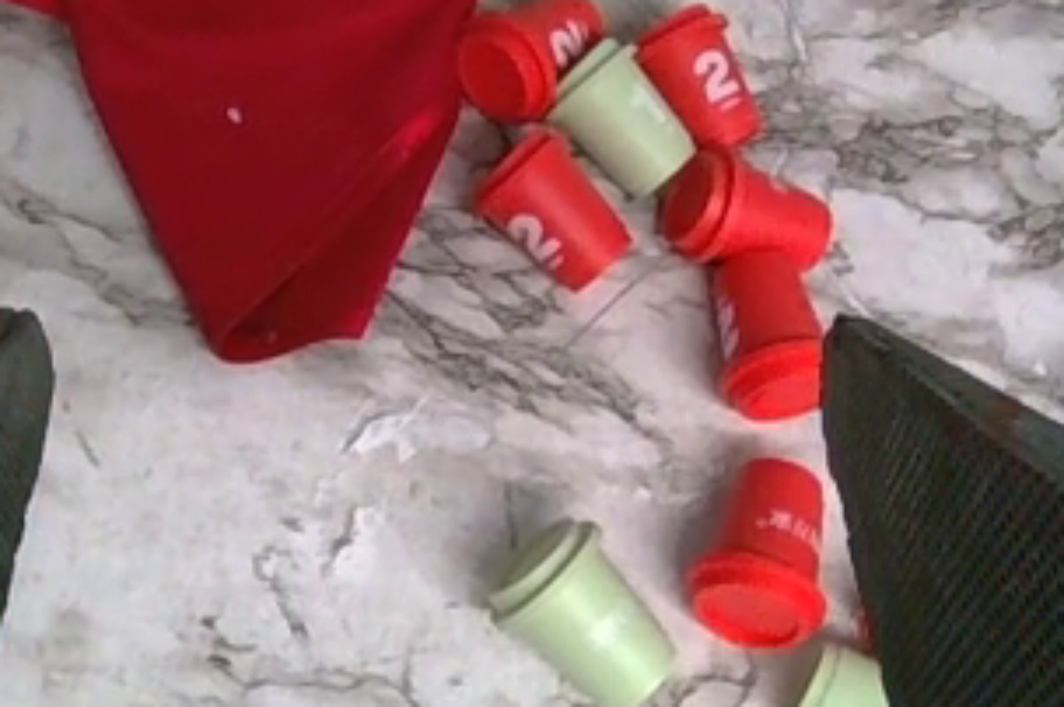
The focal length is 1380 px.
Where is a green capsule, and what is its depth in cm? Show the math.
Location: (586, 617)
Opposite edges: (540, 653), (634, 592)
Apparent span = sqrt((634 - 540)**2 + (653 - 592)**2) = 112 px
Actual span ~ 2.8 cm
Distance = focal length * actual span / apparent span = 1380 * 2.8 / 112 = 34.5 cm
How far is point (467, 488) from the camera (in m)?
0.374
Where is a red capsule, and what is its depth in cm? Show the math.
Location: (761, 558)
Opposite edges: (759, 460), (759, 649)
Apparent span = 649 - 460 = 189 px
Actual span ~ 4.9 cm
Distance = focal length * actual span / apparent span = 1380 * 4.9 / 189 = 35.8 cm
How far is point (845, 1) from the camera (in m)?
0.481
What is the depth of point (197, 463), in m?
0.364
